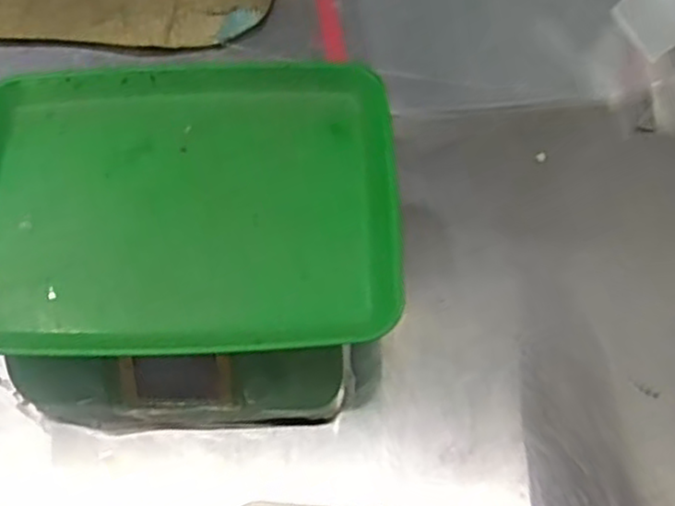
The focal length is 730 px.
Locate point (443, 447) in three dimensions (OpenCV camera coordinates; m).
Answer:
(0.074, 0.137, 0.515)

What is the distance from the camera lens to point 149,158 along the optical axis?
517mm

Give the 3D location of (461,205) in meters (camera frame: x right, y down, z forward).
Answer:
(0.104, -0.039, 0.619)

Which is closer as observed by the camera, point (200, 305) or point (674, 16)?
point (200, 305)

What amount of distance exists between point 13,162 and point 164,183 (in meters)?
0.10

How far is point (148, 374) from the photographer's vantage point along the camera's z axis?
50.6 cm

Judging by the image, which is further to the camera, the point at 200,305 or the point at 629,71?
the point at 629,71

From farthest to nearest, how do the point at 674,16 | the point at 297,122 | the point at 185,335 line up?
the point at 674,16 → the point at 297,122 → the point at 185,335

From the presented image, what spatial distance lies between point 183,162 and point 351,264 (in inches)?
5.78

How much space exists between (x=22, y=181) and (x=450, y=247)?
1.074ft

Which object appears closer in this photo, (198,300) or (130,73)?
(198,300)

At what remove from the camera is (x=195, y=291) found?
48.1 centimetres

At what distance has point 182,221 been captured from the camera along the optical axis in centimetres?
50.3

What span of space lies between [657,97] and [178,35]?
16.70 inches

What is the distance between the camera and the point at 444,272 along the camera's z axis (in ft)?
1.92

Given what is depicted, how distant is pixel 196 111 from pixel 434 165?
210 millimetres

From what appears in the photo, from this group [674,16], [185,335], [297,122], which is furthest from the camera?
[674,16]

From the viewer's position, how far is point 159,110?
1.731ft

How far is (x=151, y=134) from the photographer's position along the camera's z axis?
522 millimetres

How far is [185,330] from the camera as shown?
1.528 ft

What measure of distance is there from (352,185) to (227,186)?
0.09 metres

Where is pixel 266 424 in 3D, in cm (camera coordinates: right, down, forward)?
(-5.1, 12.2, 51.4)

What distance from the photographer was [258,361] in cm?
50.2
